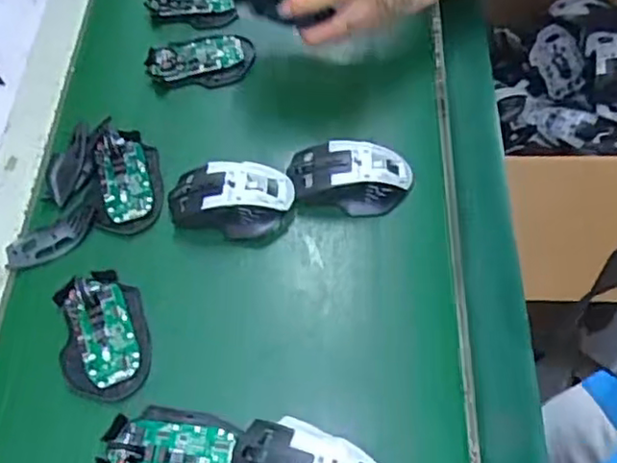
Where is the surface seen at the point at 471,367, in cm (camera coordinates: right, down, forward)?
(13.2, 11.0, 52.3)

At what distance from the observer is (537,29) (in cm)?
101.5

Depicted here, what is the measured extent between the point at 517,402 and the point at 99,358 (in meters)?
0.343

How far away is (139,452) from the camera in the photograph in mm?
492

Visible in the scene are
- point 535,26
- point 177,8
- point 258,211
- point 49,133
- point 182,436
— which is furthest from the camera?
point 535,26

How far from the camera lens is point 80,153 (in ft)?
2.085

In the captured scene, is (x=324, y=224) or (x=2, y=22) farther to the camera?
(x=2, y=22)

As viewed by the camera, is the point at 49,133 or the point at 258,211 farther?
the point at 49,133

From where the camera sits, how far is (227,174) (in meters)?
0.583

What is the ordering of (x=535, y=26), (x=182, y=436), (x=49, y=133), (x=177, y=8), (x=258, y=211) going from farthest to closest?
(x=535, y=26), (x=177, y=8), (x=49, y=133), (x=258, y=211), (x=182, y=436)

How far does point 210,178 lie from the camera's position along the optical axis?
0.587 meters

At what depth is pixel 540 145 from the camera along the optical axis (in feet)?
3.051

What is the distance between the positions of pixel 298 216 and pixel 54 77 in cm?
32.8

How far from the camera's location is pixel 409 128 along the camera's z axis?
2.416ft

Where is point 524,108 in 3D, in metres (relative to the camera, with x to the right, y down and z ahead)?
(0.319, -0.183, 0.953)

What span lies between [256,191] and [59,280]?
7.65 inches

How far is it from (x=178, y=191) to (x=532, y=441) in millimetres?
372

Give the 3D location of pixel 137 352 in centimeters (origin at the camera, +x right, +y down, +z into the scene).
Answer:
(-14.3, 10.1, 54.0)

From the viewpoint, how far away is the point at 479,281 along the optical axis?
56.0cm

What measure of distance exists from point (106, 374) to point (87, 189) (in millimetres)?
189

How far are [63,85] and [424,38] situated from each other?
0.392 m

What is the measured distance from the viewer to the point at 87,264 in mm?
592

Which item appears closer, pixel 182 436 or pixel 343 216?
pixel 182 436
